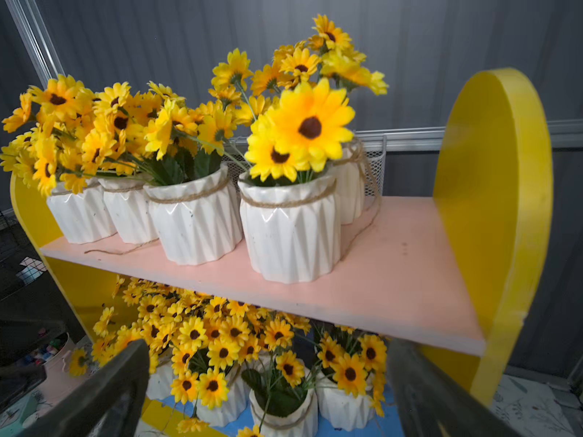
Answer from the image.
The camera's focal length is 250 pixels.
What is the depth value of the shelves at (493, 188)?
162 millimetres
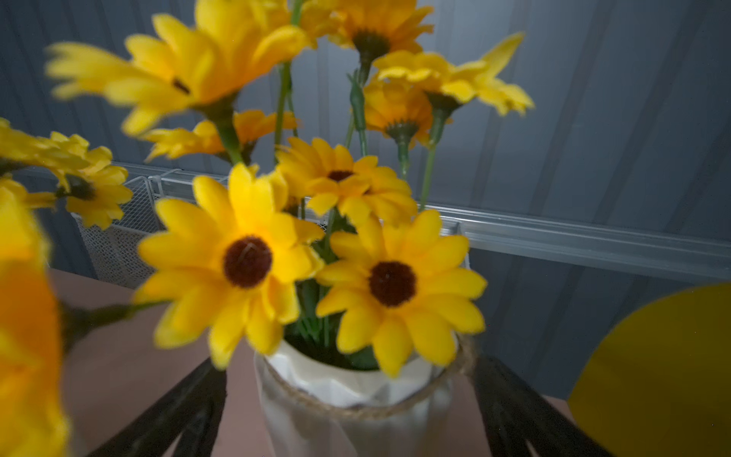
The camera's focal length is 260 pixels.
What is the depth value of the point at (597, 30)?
202 millimetres
